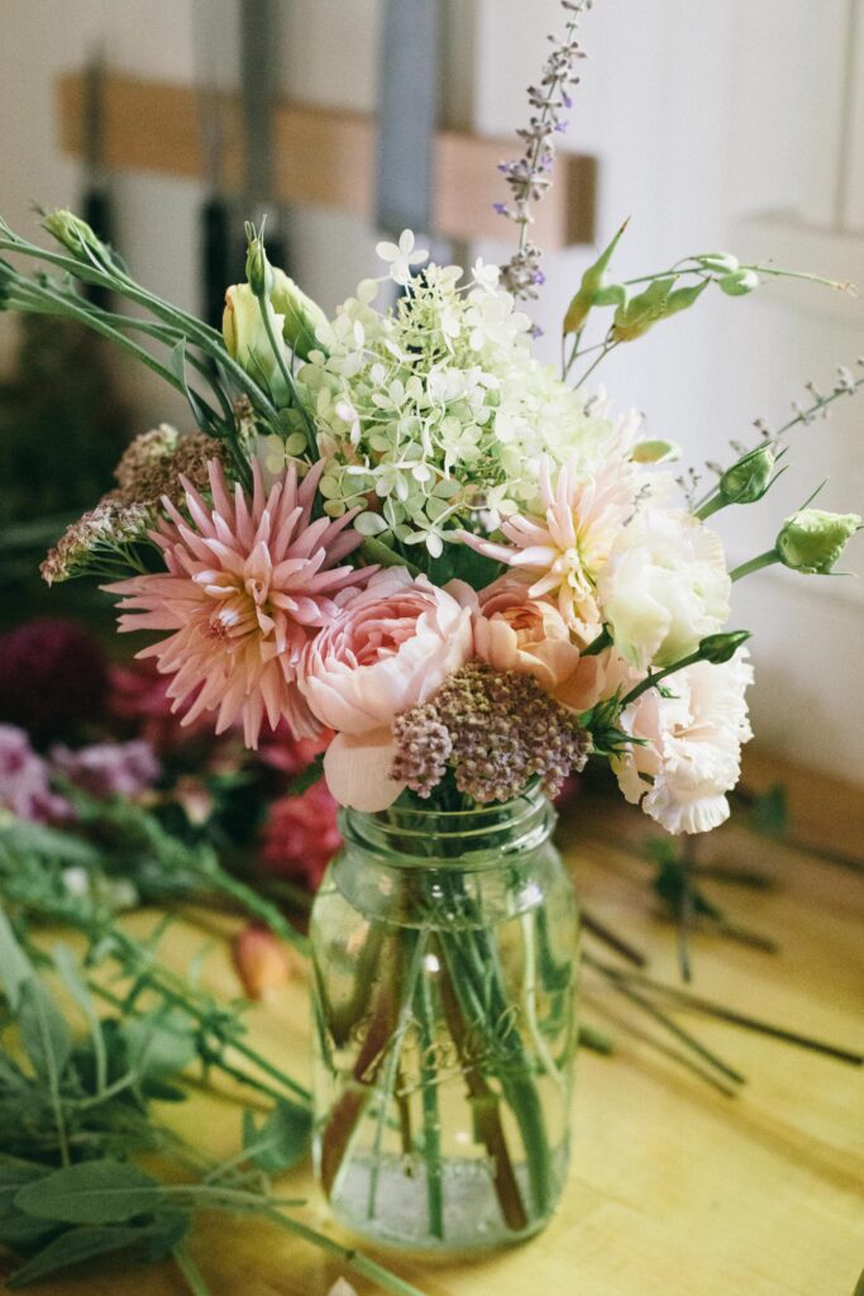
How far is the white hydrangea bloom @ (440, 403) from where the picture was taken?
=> 0.83m
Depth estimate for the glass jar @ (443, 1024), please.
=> 0.93m
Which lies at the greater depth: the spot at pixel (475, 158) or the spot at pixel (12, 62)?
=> the spot at pixel (12, 62)
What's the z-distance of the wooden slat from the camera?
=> 1.50m
